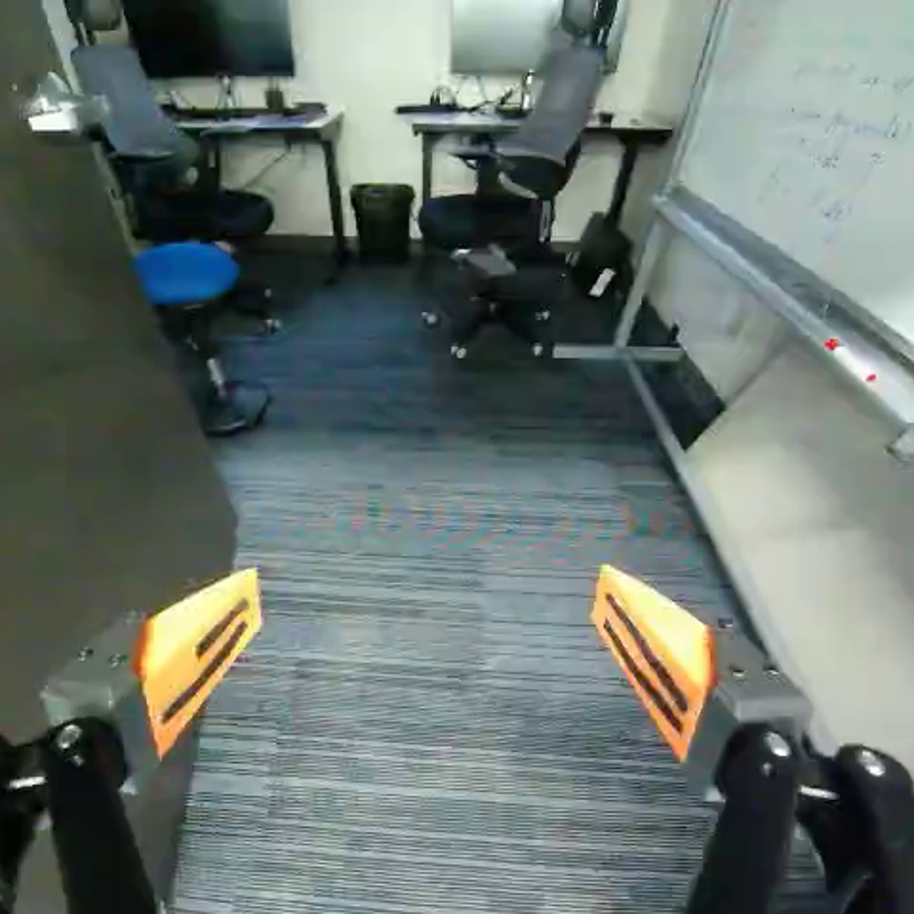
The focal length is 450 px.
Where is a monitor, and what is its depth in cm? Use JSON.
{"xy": [179, 37], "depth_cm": 220.9}
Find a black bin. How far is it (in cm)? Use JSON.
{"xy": [383, 204], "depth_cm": 264.4}
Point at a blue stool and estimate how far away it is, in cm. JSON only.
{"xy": [189, 277], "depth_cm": 130.7}
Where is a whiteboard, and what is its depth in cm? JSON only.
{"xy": [848, 138], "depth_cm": 81.5}
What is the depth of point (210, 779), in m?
0.900
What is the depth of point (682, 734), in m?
0.123
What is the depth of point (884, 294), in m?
0.746
